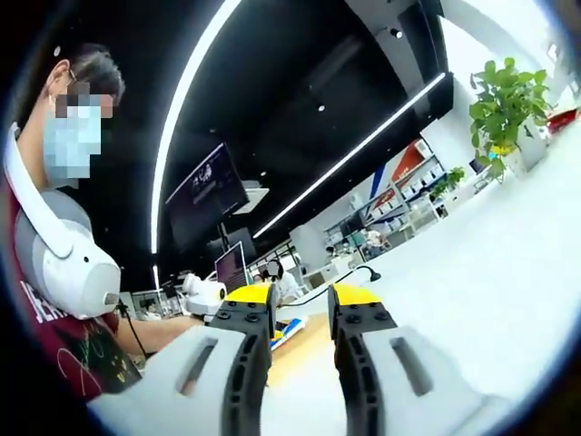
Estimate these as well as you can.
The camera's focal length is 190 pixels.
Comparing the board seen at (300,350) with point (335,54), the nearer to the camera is the board seen at (300,350).
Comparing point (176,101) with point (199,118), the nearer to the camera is point (176,101).
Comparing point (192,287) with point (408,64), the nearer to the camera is point (192,287).
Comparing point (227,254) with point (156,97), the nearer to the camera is point (227,254).
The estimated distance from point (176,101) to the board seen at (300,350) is seven feet.
